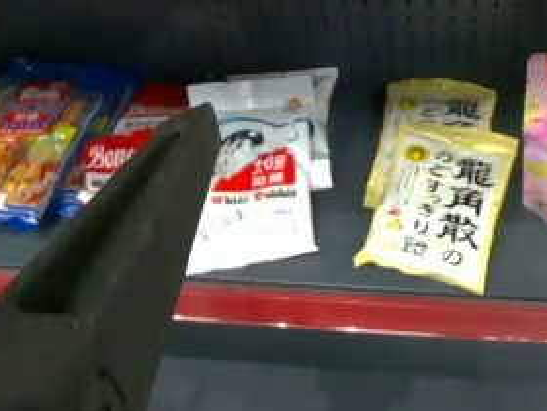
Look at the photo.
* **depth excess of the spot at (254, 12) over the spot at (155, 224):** 66 cm.
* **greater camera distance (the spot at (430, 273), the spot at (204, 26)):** The spot at (204, 26).
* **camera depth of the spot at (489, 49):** 73 cm.
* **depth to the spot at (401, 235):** 64 cm.
